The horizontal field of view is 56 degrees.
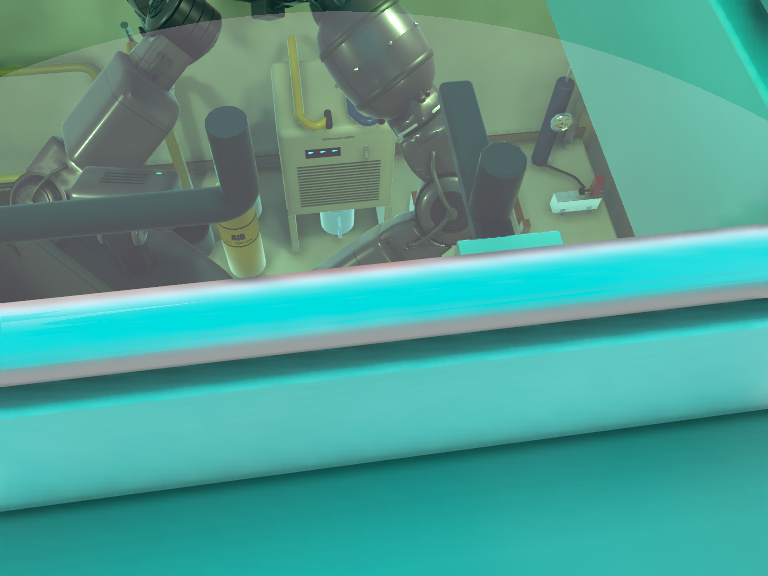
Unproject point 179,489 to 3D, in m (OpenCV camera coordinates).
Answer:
(-0.086, 0.085, 0.300)

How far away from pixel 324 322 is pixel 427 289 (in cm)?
3.1

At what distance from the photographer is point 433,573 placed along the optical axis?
28.7 centimetres

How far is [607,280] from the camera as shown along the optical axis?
211 millimetres

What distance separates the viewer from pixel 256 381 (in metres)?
0.219

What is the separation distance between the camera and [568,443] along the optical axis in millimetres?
316

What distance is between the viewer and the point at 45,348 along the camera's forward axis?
0.194 metres

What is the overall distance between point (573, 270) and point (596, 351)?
0.125 feet

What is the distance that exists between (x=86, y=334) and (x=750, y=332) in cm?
20.9

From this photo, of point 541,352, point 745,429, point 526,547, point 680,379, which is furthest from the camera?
point 745,429

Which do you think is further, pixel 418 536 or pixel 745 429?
pixel 745 429

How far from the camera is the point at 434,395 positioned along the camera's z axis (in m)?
0.248

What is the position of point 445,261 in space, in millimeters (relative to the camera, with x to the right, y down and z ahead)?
(18, -8, 213)

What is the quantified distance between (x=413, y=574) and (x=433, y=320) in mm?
132

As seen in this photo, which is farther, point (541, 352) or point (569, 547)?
point (569, 547)

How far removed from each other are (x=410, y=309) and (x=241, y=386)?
5.8cm

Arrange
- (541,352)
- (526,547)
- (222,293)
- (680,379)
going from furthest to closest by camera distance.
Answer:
(526,547)
(680,379)
(541,352)
(222,293)

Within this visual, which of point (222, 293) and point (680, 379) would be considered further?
point (680, 379)

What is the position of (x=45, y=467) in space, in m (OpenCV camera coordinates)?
(-0.120, 0.064, 0.254)

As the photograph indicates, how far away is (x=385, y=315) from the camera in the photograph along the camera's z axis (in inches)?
8.04

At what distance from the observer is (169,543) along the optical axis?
0.289m

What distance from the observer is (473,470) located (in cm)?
30.8

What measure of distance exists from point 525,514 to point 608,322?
108 mm
